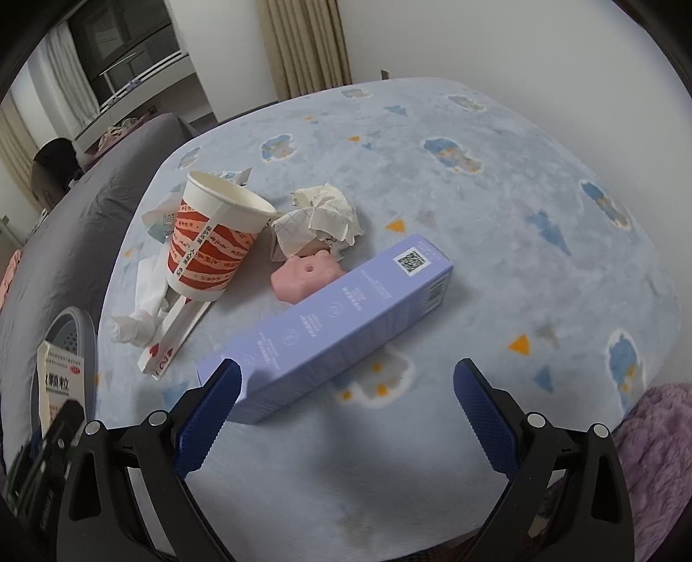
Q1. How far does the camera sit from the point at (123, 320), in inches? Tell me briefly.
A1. The point at (123, 320) sits 5.6 inches from the camera.

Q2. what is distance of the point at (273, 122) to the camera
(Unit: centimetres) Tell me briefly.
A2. The point at (273, 122) appears at a camera distance of 38.5 centimetres.

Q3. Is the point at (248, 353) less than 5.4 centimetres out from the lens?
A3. No

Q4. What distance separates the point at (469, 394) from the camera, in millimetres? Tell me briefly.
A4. Measured from the camera, the point at (469, 394) is 94 millimetres away.

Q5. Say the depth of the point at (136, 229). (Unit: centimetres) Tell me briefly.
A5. The point at (136, 229) has a depth from the camera of 29.4 centimetres.

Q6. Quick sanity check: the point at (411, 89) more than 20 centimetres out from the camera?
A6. Yes

